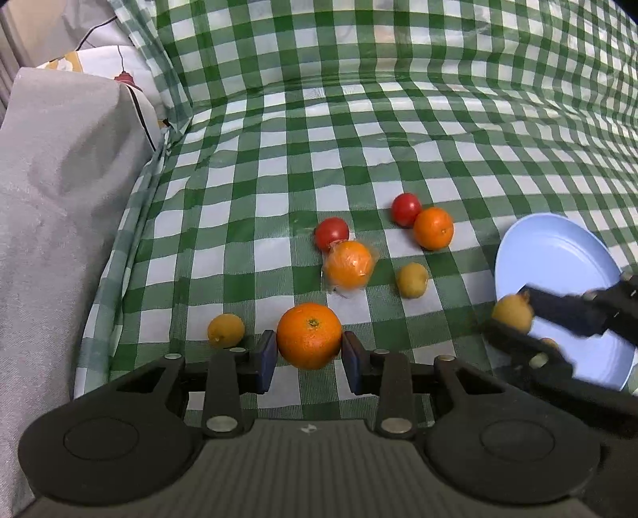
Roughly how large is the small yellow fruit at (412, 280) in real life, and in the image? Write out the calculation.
Real size: about 2.9 cm
Edges: (409, 262), (416, 298)
Size in pixels = sqrt((416 - 409)^2 + (298 - 262)^2) = 37 px
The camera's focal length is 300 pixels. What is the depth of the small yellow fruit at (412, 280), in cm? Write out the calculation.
Distance = focal length * real size / size in pixels = 300 * 2.9 / 37 = 23.5 cm
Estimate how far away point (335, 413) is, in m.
0.192
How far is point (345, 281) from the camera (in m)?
0.226
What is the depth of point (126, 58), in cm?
29.4
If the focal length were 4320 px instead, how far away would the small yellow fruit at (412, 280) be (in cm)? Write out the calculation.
Distance = focal length * real size / size in pixels = 4320 * 2.9 / 37 = 338.6 cm
